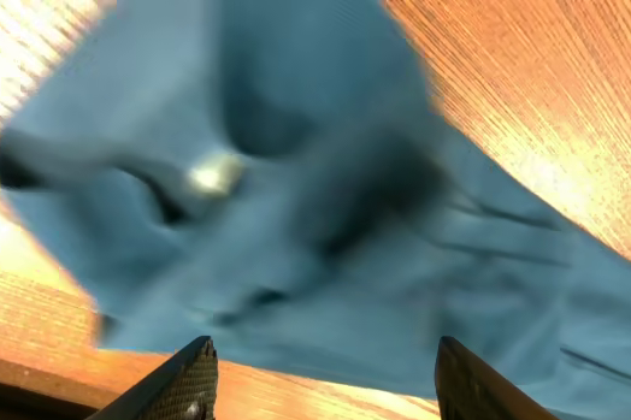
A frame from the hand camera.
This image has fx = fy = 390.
<question>Where does the blue cloth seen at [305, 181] sit relative to the end effector, in its frame, along all three axes, in cm?</question>
<answer>Left by 1.1 centimetres, up by 0.6 centimetres, forward by 10.5 centimetres</answer>
